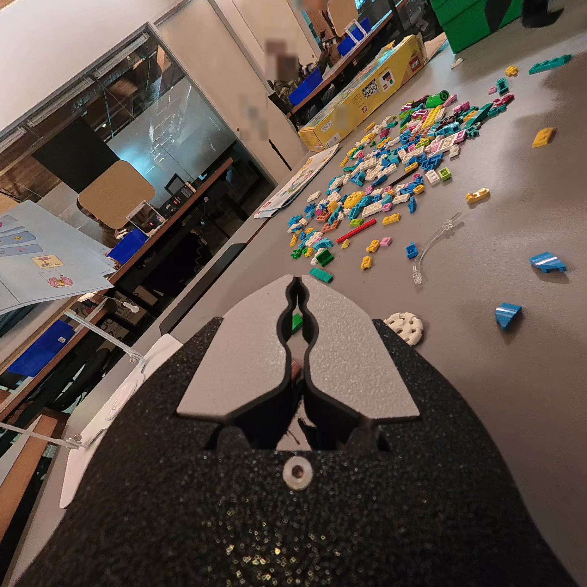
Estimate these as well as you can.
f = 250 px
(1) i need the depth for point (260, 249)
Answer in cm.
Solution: 46.1 cm
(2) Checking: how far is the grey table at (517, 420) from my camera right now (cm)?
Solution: 10.3 cm
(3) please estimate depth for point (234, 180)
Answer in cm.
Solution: 411.2 cm
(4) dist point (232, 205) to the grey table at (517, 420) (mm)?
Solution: 2256 mm
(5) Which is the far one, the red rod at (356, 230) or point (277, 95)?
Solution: Point (277, 95)
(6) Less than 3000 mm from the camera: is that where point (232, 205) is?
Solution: Yes
